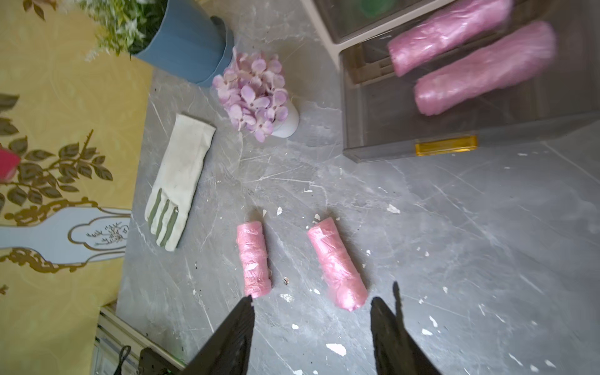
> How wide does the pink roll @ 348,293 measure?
3.6 centimeters.
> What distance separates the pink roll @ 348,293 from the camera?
24.1 centimeters.
